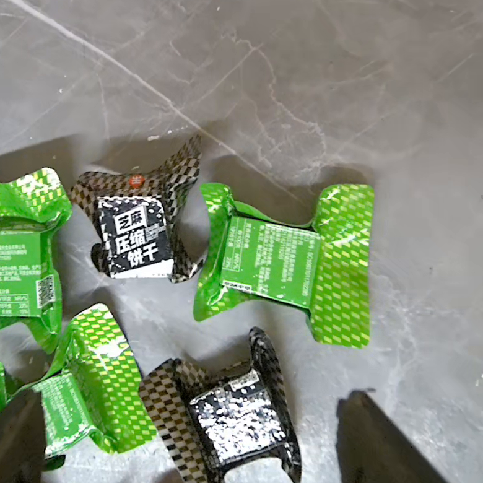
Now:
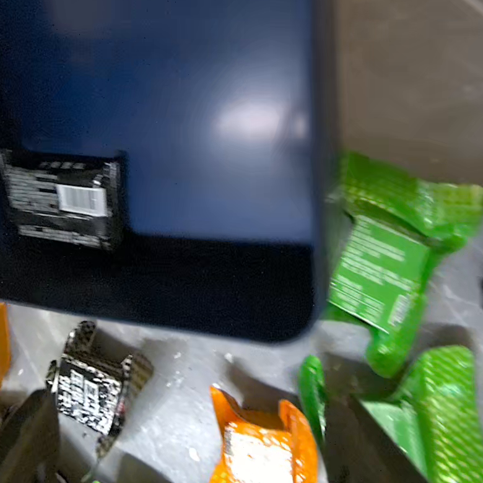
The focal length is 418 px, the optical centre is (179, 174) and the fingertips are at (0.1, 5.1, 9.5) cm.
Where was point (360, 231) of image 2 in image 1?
out of view
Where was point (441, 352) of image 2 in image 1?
[84, 315]
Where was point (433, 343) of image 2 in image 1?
[81, 310]
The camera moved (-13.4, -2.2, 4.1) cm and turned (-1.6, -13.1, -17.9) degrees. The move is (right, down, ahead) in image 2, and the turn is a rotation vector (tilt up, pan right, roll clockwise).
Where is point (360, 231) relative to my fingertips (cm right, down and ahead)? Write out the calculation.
In image 1: out of view, so can't triangulate
Depth ≈ 19.5 cm
Right of the camera ≈ 8.4 cm
Down from the camera ≈ 2.5 cm
From the fingertips = (right, down, depth) − fingertips = (8.4, 2.5, 19.5) − (0.1, 5.1, 9.5) = (8.3, -2.6, 10.0) cm
Between the fingers? no
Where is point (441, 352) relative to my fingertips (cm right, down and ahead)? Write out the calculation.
In image 1: (84, 315)
Lens distortion: small
With the camera's turn undone = (84, 315) rotated by (1.6, 13.1, 17.9) degrees = (145, 278)
Parallax in x = 145 − 441 = -296 px
Pixels from centre = 145 − 179 = -34 px
Depth = (focal length × move right − pixels from centre × move ahead) / parallax = (418 × (-13.4) − (-34) × 4.1) / (-296) = (-5601.2 − (-139.4)) / (-296) = -5461.8 / (-296) = 18.5 cm
Right of the camera ≈ 11.6 cm
Down from the camera ≈ 7.3 cm
From the fingertips = (right, down, depth) − fingertips = (11.6, 7.3, 18.5) − (0.1, 5.1, 9.5) = (11.5, 2.2, 9.0) cm
Between the fingers? no
